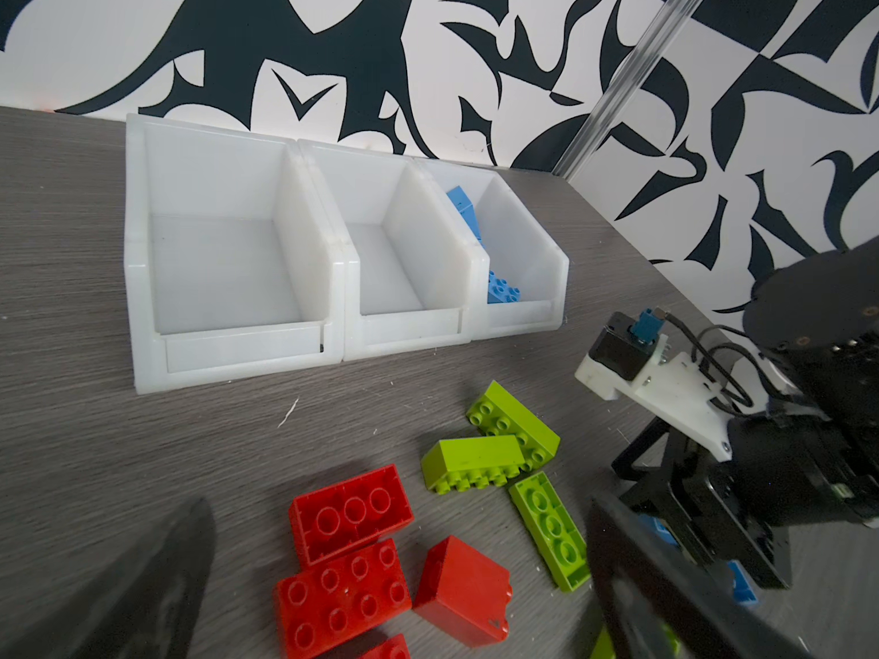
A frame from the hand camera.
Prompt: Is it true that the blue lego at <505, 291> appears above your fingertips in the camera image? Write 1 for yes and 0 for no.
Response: 1

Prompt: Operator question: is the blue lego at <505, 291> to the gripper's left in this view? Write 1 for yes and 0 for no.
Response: 0

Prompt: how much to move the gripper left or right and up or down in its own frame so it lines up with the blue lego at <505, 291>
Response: right 12.0 cm and down 8.6 cm

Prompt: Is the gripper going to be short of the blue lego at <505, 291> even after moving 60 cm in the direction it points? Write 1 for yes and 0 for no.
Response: 0

